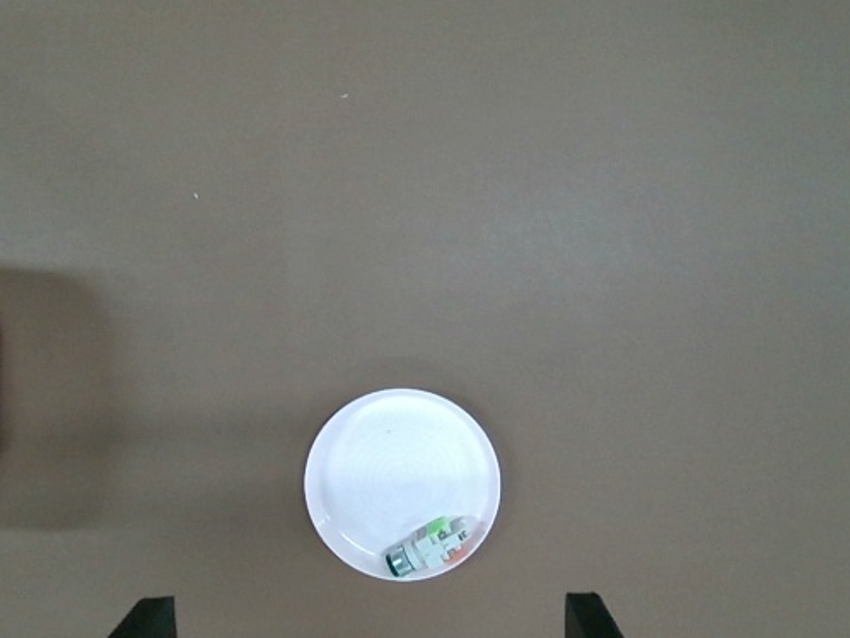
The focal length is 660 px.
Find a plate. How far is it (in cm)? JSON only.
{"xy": [401, 459], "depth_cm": 63.3}
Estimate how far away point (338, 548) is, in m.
0.628
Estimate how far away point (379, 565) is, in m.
0.632
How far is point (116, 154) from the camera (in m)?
0.622
